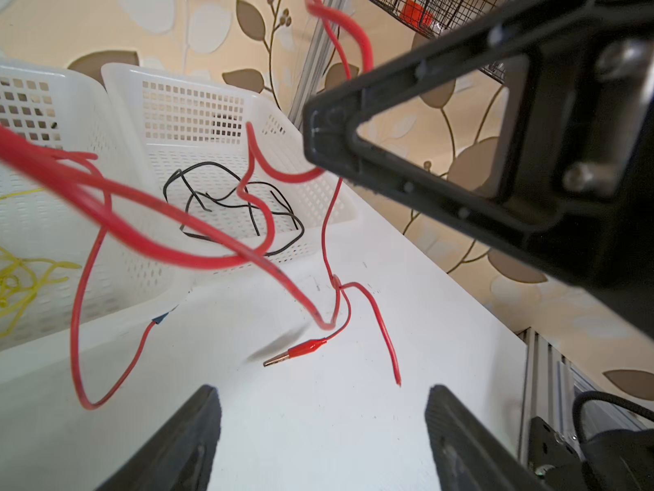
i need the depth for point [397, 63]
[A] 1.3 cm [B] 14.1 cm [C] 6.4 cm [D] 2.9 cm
C
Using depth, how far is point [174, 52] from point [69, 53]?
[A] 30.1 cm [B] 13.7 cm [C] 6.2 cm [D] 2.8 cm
B
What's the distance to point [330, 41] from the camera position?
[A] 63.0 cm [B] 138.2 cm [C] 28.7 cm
A
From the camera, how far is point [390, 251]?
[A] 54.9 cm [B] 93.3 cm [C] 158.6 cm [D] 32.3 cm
A
